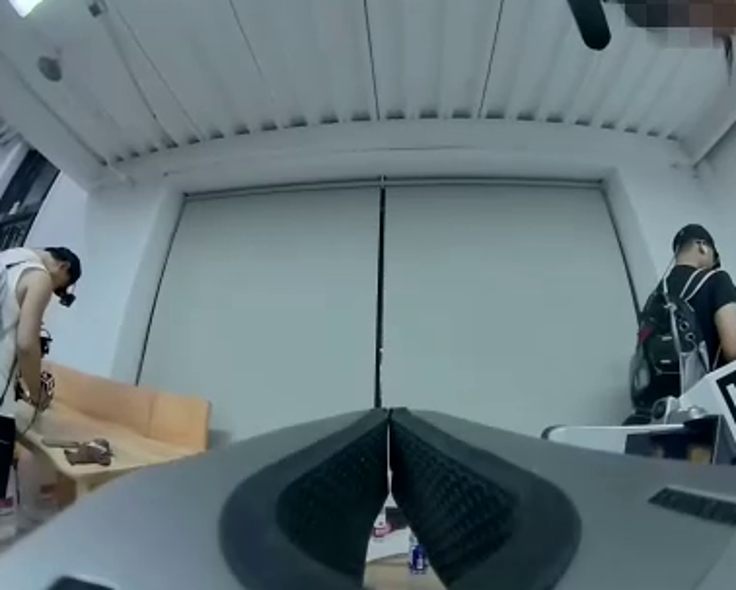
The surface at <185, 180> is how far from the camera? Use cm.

about 216.9 cm

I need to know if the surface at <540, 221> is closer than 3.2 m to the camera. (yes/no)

yes

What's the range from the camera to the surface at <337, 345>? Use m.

about 1.750 m

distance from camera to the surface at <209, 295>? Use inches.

about 77.6 in

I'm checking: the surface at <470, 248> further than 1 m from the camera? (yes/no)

yes

